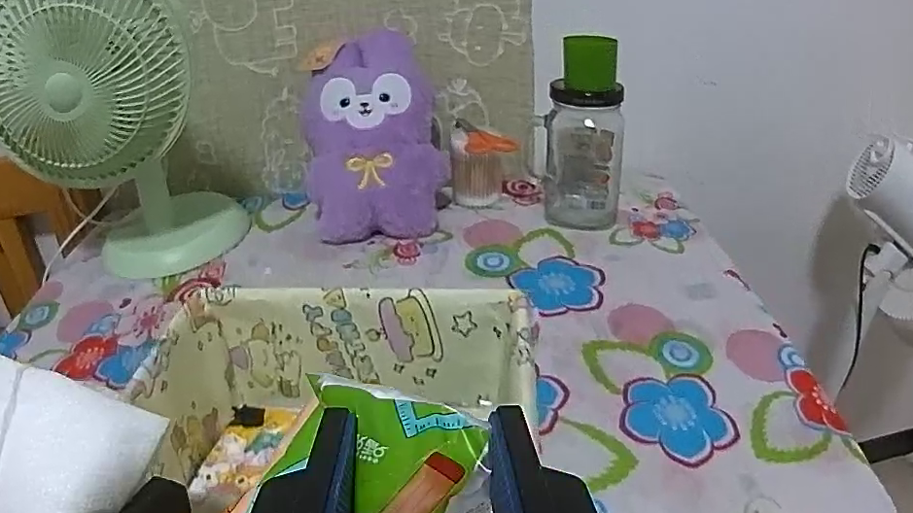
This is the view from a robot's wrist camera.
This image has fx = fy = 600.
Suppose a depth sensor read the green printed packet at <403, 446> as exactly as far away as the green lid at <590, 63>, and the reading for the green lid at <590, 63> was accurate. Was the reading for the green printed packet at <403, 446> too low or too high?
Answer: too high
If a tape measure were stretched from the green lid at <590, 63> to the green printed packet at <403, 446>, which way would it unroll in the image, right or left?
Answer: left
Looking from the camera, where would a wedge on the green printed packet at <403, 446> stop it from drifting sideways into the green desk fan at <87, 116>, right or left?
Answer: left
